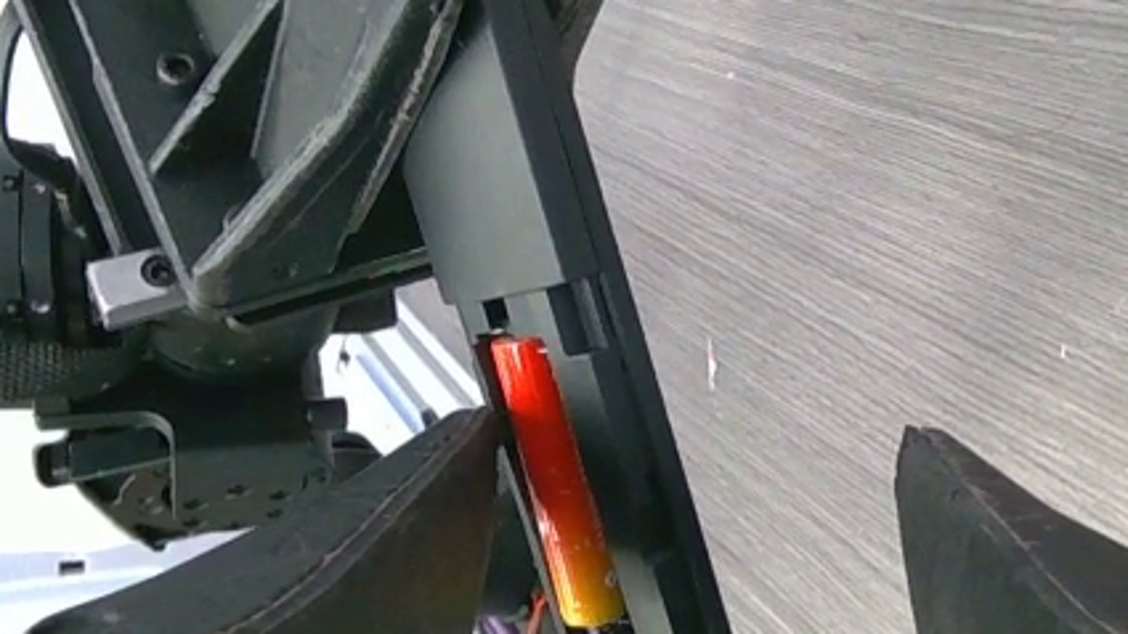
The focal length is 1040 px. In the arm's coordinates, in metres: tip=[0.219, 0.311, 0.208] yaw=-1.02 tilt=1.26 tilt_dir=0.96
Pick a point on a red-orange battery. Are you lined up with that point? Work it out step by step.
Red-orange battery: pixel (564, 510)
Going straight down, the gripper lands at: (693, 442)
Offset right in the image ≈ -0.004 m
Offset up in the image ≈ -0.010 m
Image right, in the arm's axes = (cos(yaw), sin(yaw)) = (cos(-1.02), sin(-1.02)) = (0.523, -0.852)
Image up, in the arm's axes = (-sin(yaw), cos(yaw)) = (0.852, 0.523)
Move = offset right × image right + offset up × image up = -0.004 × (0.523, -0.852) + (-0.010) × (0.852, 0.523) = (-0.011, -0.002) m
Target = tip + move = (0.219, 0.311) + (-0.011, -0.002) = (0.208, 0.309) m
Length of the move = √((-0.011)² + (-0.002)²) = 0.011 m
Lined up (within 0.02 m)? 0.011 < 0.02, so yes
